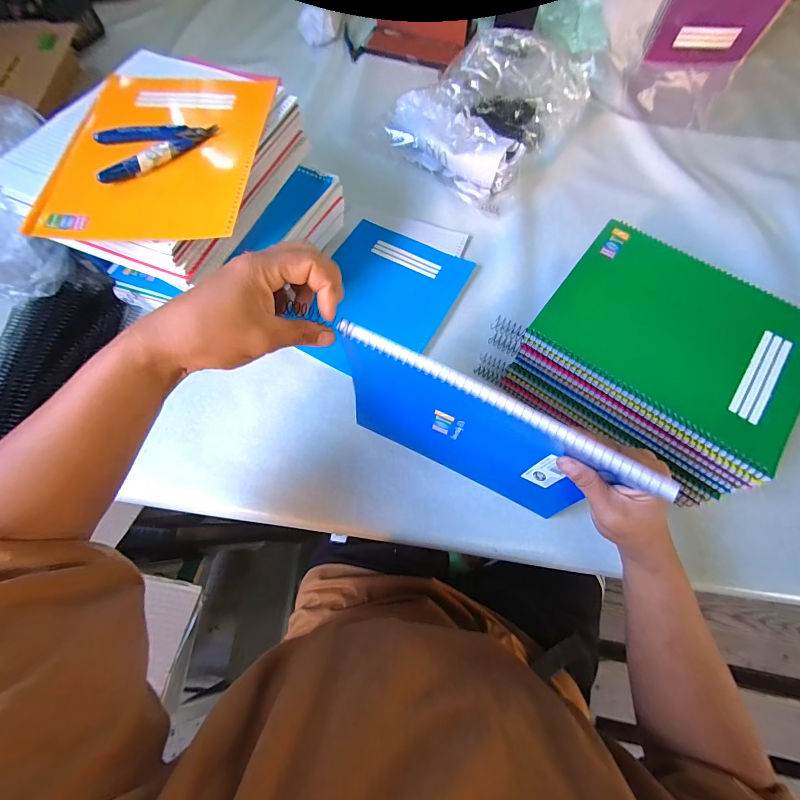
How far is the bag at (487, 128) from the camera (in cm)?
56.5
